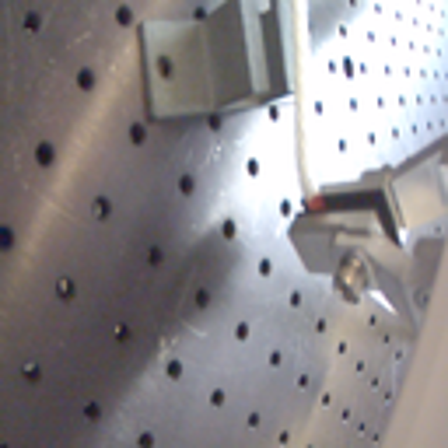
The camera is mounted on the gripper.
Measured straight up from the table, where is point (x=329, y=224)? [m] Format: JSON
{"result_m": 0.048}
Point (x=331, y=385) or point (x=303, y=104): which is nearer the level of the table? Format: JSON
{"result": "point (x=331, y=385)"}
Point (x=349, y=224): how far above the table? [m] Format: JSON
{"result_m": 0.055}
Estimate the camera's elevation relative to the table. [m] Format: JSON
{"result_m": 0.122}
